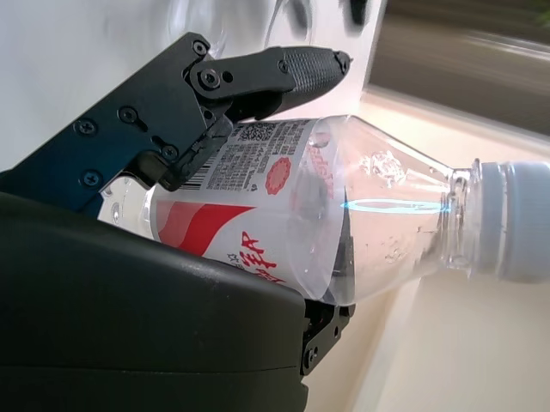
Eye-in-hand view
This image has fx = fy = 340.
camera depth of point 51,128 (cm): 20
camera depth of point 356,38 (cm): 57
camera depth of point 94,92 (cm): 22
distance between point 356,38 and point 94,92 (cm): 47
